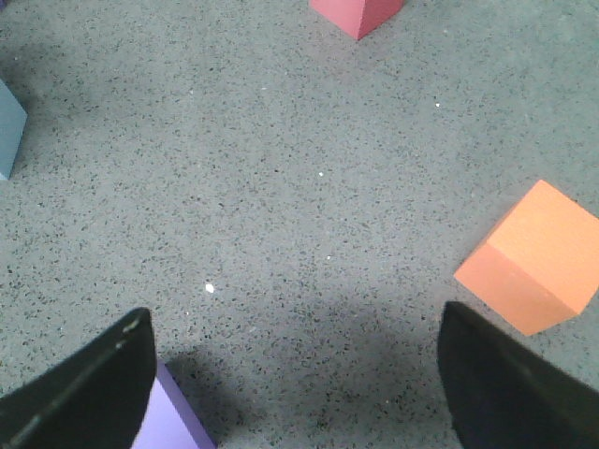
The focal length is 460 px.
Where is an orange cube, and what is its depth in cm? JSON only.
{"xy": [533, 268], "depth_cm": 25.9}
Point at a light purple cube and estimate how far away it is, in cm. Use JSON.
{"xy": [171, 425], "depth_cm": 21.8}
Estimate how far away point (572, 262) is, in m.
0.261
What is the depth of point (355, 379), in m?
0.288
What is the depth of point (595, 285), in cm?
25.5
